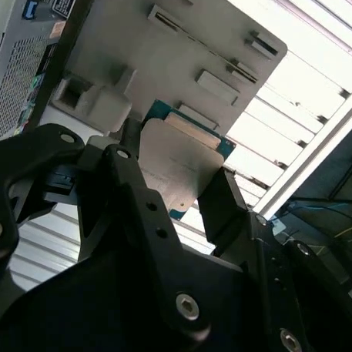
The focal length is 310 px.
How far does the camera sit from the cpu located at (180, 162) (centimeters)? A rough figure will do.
about 15 centimeters
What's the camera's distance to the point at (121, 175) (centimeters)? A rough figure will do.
about 10 centimeters
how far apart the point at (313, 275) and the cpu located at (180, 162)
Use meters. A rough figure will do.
about 0.07 meters
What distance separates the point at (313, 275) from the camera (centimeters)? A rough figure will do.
about 10 centimeters
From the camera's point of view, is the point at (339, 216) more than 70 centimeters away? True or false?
true
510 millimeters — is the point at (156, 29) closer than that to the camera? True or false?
true
